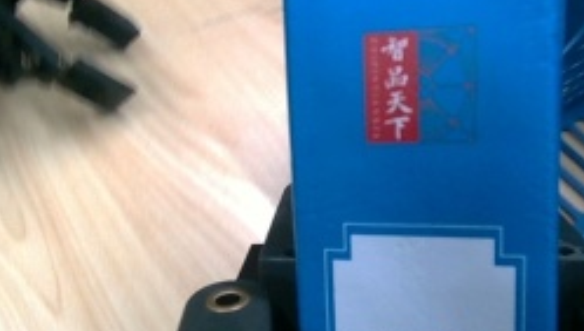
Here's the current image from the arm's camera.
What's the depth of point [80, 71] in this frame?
It's about 309 mm away.
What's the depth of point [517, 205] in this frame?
It's about 61 mm away.
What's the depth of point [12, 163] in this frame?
It's about 316 mm away.
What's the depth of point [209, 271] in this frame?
It's about 284 mm away.
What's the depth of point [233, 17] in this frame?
It's about 427 mm away.
